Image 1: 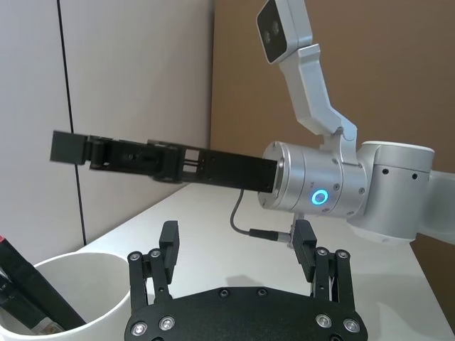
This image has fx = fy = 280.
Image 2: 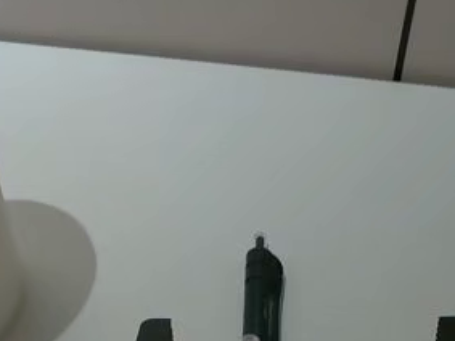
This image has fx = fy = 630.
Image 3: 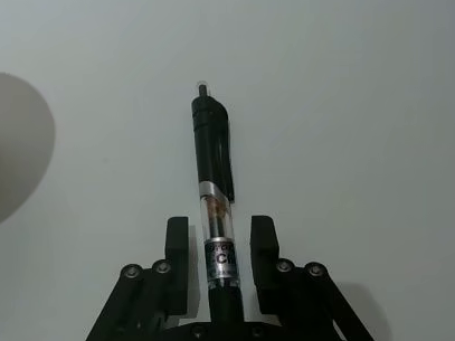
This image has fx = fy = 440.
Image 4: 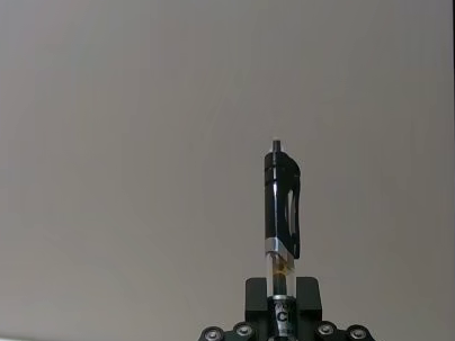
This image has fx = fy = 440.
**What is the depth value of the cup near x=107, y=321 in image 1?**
178 mm

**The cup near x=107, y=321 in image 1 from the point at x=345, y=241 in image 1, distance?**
457 mm

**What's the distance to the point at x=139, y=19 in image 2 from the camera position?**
393 mm

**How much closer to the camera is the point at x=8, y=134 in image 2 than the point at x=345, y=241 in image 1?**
170 mm

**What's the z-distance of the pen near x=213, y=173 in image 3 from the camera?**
190 mm

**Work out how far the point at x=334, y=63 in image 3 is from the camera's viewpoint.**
231 mm

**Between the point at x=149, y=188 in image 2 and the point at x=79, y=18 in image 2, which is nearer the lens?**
The point at x=149, y=188 in image 2

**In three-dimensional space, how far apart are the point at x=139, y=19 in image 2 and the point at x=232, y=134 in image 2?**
102 mm

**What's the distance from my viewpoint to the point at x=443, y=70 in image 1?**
577 mm

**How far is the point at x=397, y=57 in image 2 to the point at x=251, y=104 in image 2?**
92 mm

